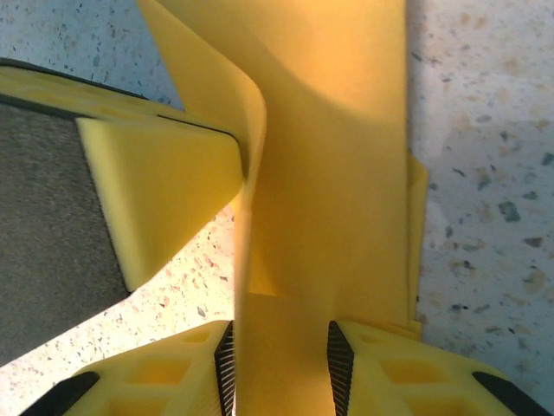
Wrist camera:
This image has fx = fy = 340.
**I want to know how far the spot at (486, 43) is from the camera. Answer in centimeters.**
7 centimetres

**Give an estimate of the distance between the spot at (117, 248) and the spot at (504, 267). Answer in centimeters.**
8 centimetres

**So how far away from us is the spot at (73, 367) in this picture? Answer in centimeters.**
17 centimetres

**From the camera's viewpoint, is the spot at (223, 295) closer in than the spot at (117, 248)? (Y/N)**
N

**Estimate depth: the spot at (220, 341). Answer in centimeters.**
8 centimetres

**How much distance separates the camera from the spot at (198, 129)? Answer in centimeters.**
8 centimetres

